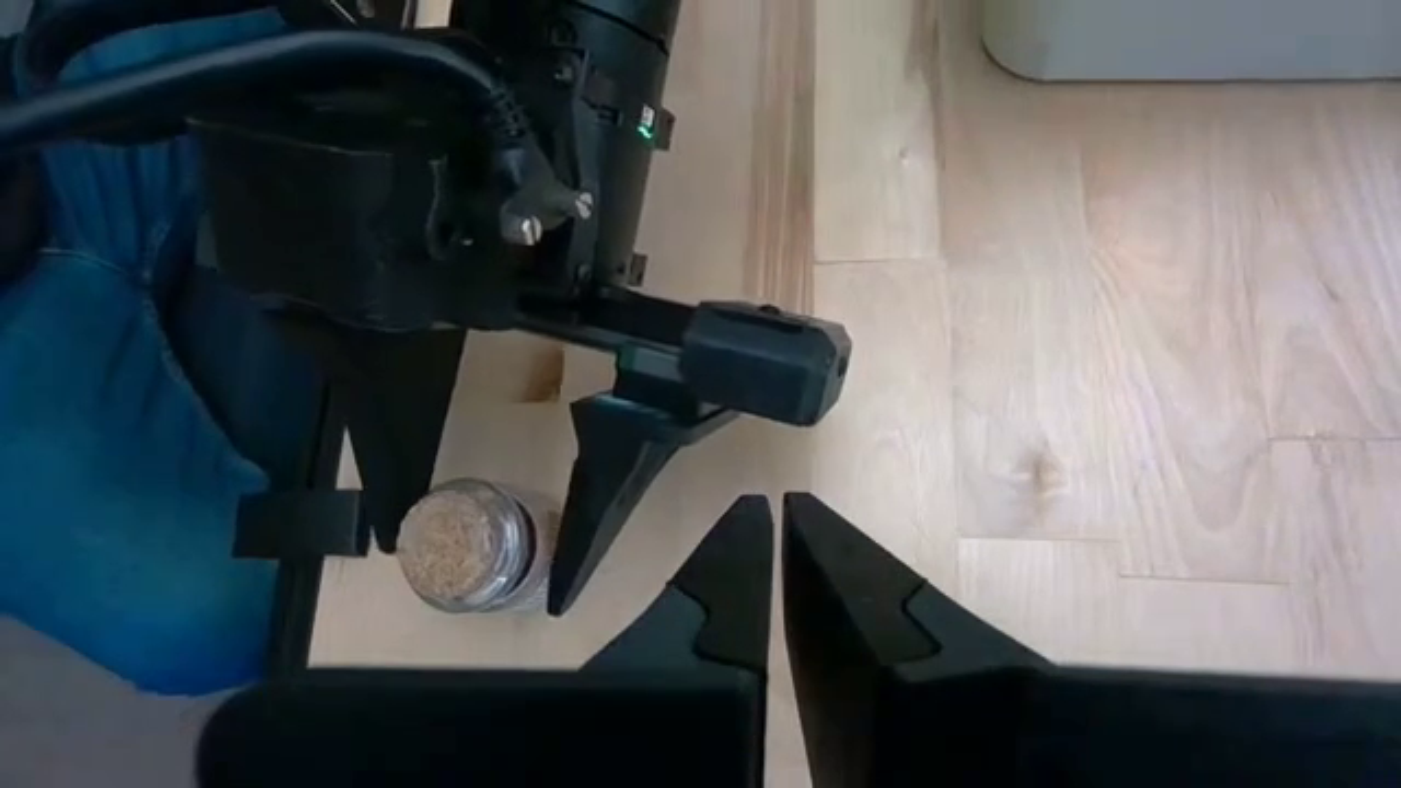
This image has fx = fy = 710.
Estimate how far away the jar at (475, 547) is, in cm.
20.1
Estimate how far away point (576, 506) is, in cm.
18.9
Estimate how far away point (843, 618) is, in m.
0.068
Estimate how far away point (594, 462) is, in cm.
18.1
